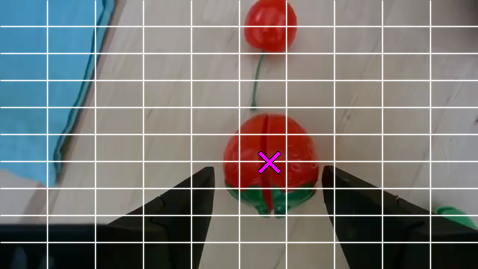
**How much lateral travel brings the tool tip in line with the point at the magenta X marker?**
right by 0.1 cm

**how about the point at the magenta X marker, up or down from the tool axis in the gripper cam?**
up

